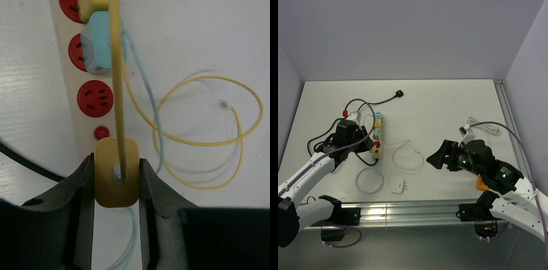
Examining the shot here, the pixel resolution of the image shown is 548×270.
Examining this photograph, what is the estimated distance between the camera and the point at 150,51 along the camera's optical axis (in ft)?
0.871

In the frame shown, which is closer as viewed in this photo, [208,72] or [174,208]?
[174,208]

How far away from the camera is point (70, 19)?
200mm

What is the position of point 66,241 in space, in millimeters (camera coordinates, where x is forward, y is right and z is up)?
(63, -20, -31)

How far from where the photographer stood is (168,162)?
296 millimetres

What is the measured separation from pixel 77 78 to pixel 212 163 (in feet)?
0.739

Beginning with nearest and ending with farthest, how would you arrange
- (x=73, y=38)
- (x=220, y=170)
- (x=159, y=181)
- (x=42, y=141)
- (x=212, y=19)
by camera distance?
(x=159, y=181)
(x=73, y=38)
(x=42, y=141)
(x=212, y=19)
(x=220, y=170)

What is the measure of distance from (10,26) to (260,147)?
0.379 m

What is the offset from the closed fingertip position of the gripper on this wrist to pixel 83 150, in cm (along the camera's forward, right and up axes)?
(7.2, -4.2, 0.4)

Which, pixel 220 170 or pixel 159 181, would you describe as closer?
pixel 159 181

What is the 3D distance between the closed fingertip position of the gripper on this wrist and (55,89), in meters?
0.128

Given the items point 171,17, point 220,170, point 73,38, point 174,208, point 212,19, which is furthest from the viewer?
point 220,170

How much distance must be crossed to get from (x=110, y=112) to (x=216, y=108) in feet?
0.549

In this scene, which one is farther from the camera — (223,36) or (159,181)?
(223,36)

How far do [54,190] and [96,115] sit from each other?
0.136 meters

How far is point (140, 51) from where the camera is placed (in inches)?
10.25

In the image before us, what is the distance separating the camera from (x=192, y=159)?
1.019ft

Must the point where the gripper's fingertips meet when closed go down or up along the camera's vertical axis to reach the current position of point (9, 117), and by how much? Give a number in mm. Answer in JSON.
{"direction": "up", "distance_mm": 36}

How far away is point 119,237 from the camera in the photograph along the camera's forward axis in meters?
0.282

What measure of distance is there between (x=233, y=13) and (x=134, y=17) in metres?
0.149

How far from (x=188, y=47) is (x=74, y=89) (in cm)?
16.3

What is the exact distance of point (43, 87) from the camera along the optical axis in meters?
0.225

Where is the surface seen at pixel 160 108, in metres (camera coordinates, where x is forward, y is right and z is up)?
(0.280, 0.032, 0.033)

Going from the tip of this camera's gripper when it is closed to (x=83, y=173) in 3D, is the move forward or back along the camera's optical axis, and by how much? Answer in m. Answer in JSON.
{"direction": "back", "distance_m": 0.040}

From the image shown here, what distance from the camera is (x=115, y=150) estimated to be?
0.434 ft

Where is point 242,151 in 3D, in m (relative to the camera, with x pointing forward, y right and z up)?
(0.345, 0.167, -0.026)

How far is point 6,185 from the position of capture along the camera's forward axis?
0.733 ft
